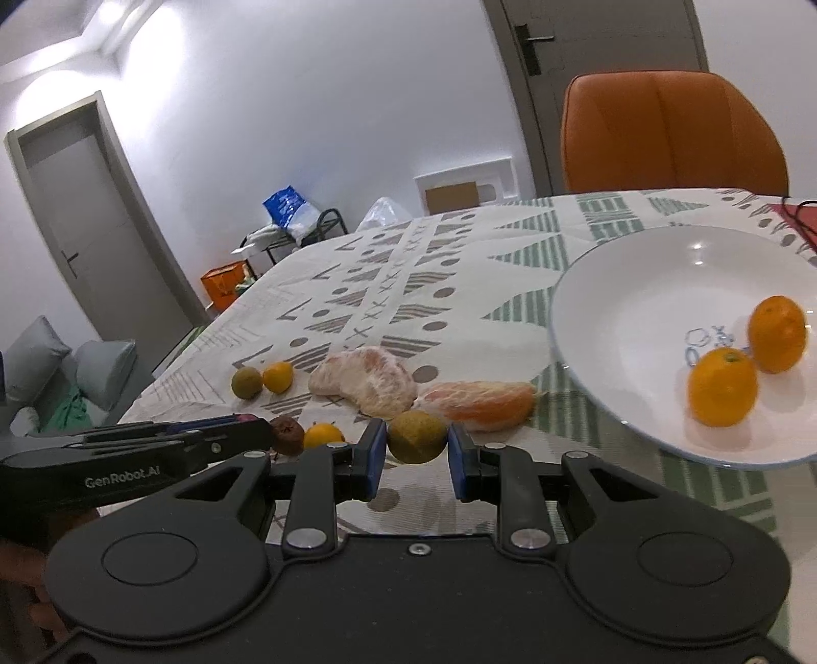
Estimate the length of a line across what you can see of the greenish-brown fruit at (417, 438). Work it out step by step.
Actual span ≈ 1.9 cm
Endpoints: (417, 410), (417, 464)
Span in the image = 464 − 410 = 54 px
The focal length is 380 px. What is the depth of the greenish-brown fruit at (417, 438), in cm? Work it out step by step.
Depth = focal length × actual span / span in the image = 380 × 1.9 / 54 = 13.4 cm
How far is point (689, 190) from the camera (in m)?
0.36
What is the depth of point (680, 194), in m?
0.35
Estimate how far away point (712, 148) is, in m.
0.48
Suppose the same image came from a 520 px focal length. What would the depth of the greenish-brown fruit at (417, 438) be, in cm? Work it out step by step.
Depth = focal length × actual span / span in the image = 520 × 1.9 / 54 = 18.3 cm
